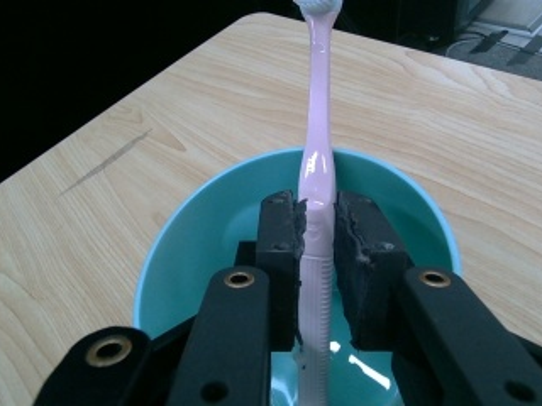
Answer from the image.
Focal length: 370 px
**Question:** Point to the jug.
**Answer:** No jug in view, so I can't say.

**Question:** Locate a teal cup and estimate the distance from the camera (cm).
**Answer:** 183,246, 12.6 cm

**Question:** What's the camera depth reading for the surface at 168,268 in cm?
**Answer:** 12.0 cm.

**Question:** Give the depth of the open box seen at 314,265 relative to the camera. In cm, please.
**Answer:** I can't answer that: there isn't an open box in the photo.

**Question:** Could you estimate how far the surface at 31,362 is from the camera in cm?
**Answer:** 21.6 cm from the camera.

